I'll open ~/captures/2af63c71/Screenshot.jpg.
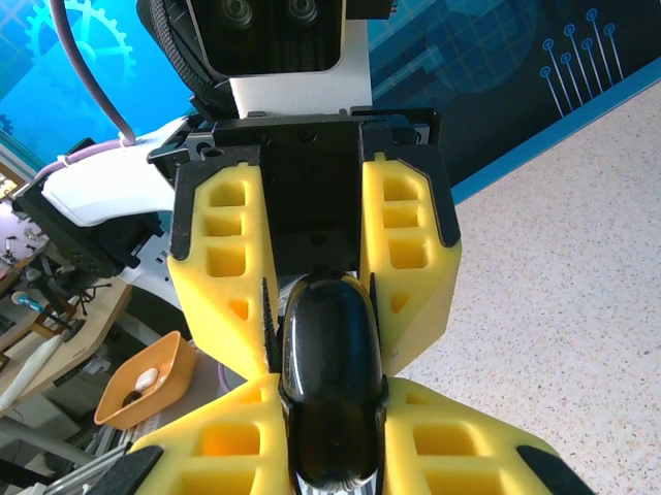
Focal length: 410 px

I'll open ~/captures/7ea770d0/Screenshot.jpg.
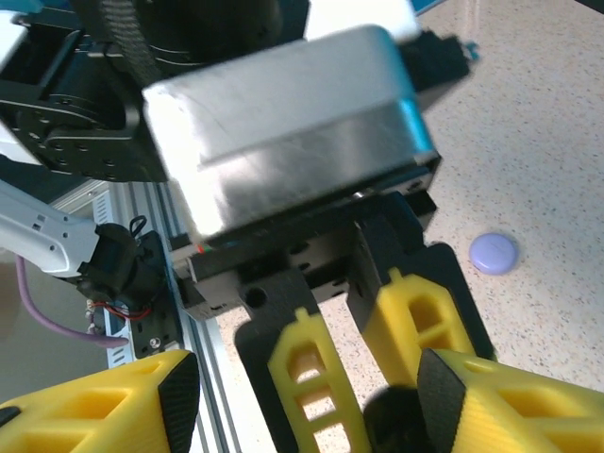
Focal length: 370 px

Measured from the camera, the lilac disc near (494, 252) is 41.0 cm away.
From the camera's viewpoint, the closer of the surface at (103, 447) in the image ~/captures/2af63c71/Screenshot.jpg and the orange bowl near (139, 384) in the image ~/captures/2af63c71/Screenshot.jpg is the orange bowl near (139, 384) in the image ~/captures/2af63c71/Screenshot.jpg.
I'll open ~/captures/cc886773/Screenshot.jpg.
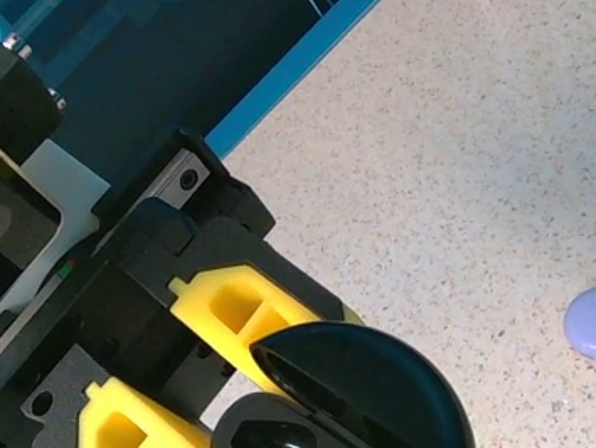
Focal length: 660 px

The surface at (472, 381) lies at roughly 46.1 cm from the camera.
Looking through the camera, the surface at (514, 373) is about 45.0 cm away.
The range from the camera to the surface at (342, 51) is 75.5 cm.
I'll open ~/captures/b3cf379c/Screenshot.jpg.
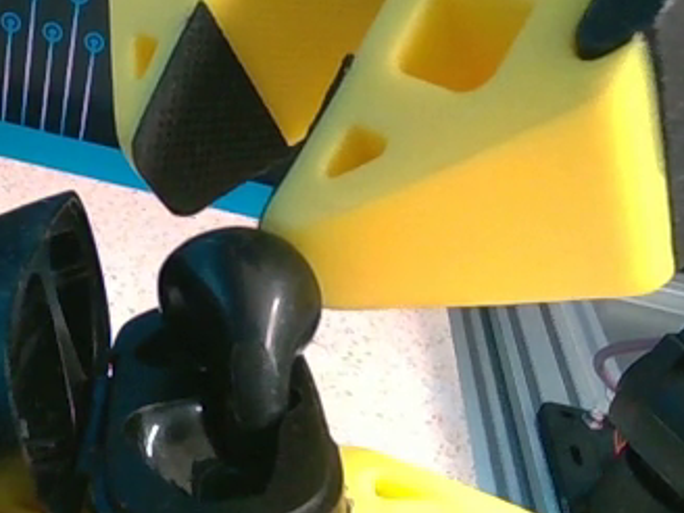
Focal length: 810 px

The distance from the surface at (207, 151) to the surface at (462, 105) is 4.2 cm.
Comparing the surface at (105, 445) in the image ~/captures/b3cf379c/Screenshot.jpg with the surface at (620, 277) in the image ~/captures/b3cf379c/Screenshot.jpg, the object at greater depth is the surface at (620, 277) in the image ~/captures/b3cf379c/Screenshot.jpg.
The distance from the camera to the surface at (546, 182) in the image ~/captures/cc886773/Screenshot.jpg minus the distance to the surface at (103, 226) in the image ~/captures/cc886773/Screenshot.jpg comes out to 35.4 cm.
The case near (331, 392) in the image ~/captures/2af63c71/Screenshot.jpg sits 7.2 cm from the camera.
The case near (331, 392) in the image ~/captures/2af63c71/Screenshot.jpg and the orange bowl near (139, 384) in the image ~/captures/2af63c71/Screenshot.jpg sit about 103.0 cm from each other.
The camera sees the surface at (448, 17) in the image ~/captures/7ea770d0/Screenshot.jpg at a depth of 64.0 cm.
